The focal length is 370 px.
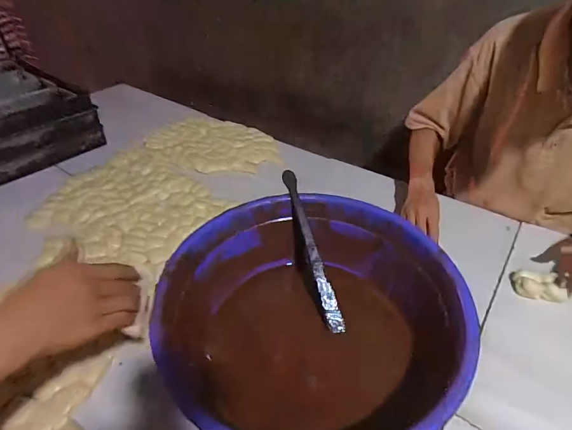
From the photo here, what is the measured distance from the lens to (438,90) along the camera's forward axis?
0.864m

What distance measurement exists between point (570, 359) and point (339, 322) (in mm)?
438

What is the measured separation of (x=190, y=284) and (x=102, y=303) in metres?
0.177

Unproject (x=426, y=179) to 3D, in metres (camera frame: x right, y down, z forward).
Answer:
(0.315, -0.079, 0.837)

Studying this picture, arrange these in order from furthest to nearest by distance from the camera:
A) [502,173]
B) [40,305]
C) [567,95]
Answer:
[502,173]
[567,95]
[40,305]

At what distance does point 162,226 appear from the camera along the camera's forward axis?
0.823 m

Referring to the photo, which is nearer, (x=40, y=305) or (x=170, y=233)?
(x=40, y=305)

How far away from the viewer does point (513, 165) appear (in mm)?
811

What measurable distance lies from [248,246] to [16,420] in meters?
0.404

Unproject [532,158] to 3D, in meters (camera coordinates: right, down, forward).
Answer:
(0.517, -0.118, 0.782)

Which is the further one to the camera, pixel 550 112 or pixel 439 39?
pixel 439 39

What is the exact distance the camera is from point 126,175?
98.7 cm

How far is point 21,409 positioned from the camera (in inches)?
20.47

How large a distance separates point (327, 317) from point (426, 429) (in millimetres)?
257

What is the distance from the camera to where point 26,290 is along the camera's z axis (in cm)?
36.4

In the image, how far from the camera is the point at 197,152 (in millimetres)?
1081

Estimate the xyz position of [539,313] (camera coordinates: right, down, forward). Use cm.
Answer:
(49.1, 19.1, 72.0)

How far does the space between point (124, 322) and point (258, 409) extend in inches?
10.12

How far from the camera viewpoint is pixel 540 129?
0.751 m

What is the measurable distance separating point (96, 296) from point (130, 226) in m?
0.442

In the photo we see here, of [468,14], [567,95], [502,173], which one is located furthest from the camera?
[468,14]

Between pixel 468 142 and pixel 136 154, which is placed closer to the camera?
pixel 468 142

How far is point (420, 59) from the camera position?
1089mm
